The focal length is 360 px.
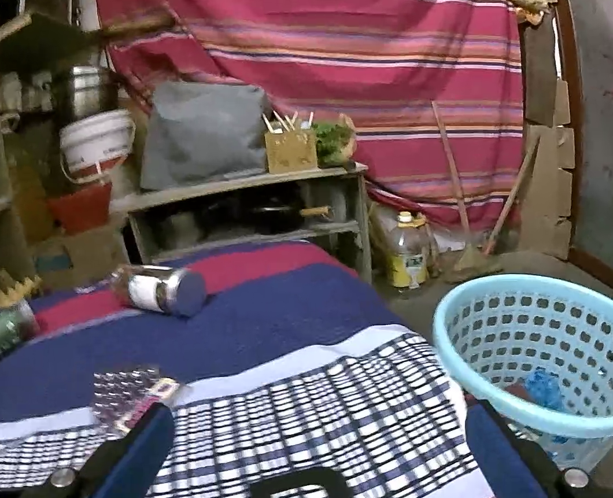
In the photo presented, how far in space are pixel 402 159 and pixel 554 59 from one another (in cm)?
104.7

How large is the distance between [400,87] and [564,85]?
0.89 m

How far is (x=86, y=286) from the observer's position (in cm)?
54.2

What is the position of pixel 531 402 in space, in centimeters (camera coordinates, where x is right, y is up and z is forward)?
(29.5, -19.0, 36.5)

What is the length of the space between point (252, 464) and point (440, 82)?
1.70 m

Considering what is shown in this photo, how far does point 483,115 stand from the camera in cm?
150.6

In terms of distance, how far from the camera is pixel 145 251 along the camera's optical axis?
1.10 metres

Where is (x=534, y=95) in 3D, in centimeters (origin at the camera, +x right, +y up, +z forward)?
(117.6, 86.2, 148.6)

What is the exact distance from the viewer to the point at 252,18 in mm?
1233

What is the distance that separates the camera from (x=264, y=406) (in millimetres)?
261

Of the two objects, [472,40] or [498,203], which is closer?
[472,40]

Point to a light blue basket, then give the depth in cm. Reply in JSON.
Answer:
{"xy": [551, 365], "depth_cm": 37.4}

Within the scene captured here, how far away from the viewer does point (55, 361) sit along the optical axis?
0.35m

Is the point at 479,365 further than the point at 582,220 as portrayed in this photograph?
No

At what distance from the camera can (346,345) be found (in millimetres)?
322

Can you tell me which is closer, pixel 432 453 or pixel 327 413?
pixel 432 453

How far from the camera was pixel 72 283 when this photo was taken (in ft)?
3.10

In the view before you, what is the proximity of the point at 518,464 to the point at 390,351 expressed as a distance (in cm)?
23.9
